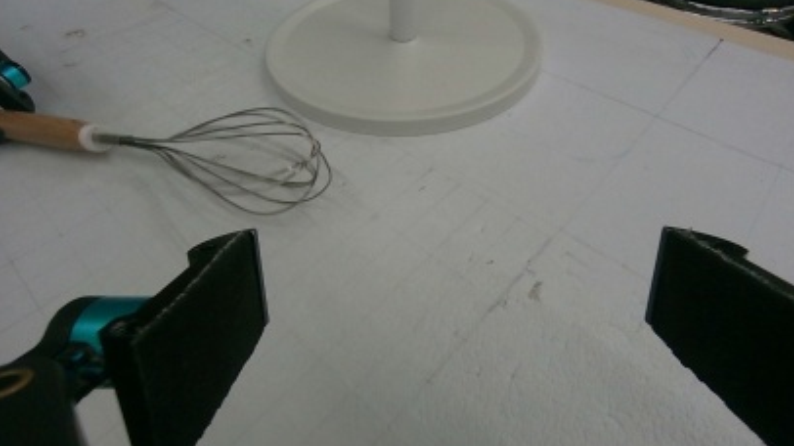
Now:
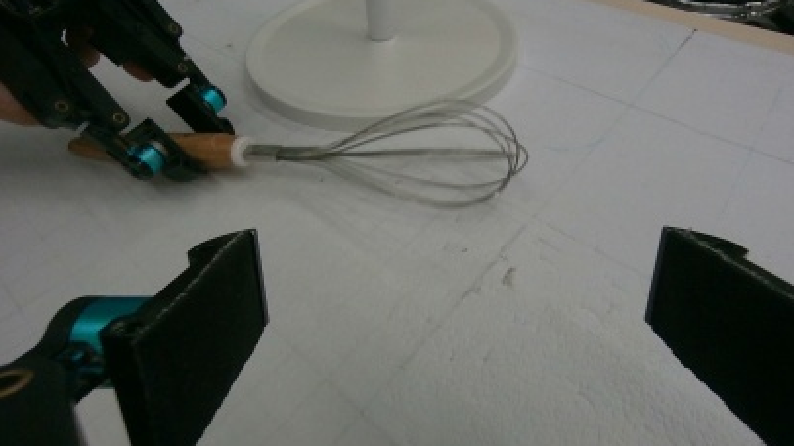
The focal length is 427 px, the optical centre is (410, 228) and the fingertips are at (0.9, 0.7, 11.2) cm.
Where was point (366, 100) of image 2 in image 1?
[388, 103]
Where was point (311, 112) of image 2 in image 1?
[332, 113]
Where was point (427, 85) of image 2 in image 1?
[450, 89]
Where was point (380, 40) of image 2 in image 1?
[402, 40]
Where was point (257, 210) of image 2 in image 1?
[278, 213]
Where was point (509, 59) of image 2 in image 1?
[533, 65]
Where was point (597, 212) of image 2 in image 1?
[624, 226]
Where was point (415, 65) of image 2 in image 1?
[438, 68]
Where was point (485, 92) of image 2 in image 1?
[510, 99]
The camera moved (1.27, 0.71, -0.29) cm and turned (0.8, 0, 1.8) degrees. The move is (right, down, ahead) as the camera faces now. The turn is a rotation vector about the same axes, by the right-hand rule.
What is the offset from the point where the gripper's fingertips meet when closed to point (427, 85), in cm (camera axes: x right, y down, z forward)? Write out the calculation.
In image 1: (450, 89)
Lens distortion: small
Without the rotation = (450, 89) rotated by (-0.8, 0, -1.8) degrees = (446, 94)
Shift in x = 446 - 427 = 19 px
Pixels from centre = 446 - 410 = 36 px
Depth = (focal length * move right - pixels from centre * move ahead) / shift = (427 * 1.27 - 36 * (-0.29)) / 19 = (542.29 - (-10.44)) / 19 = 552.73 / 19 = 29.1 cm
Right of the camera = (x - centre x) * depth / focal length = (427 - 410) * 29.1 / 427 = 1.2 cm
Down from the camera = (y - centre y) * depth / focal length = (85 - 228) * 29.1 / 427 = -9.7 cm
Offset = (right, down, depth) - fingertips = (1.2, -9.7, 29.1) - (0.9, 0.7, 11.2) = (0.3, -10.4, 17.9) cm
Would closing now pinch that exact spot? no
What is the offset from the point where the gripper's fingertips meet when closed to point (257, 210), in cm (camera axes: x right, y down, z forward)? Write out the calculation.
In image 1: (278, 213)
Lens distortion: small
Without the rotation = (278, 213) rotated by (-0.8, 0, -1.8) degrees = (278, 223)
Shift in x = 278 - 257 = 21 px
Pixels from centre = 278 - 410 = -132 px
Depth = (focal length * move right - pixels from centre * move ahead) / shift = (427 * 1.27 - (-132) * (-0.29)) / 21 = (542.29 - 38.28) / 21 = 504.01 / 21 = 24.0 cm
Right of the camera = (x - centre x) * depth / focal length = (257 - 410) * 24.0 / 427 = -8.6 cm
Down from the camera = (y - centre y) * depth / focal length = (210 - 228) * 24.0 / 427 = -1.0 cm
Offset = (right, down, depth) - fingertips = (-8.6, -1.0, 24.0) - (0.9, 0.7, 11.2) = (-9.5, -1.7, 12.8) cm
Would closing now pinch that exact spot? no
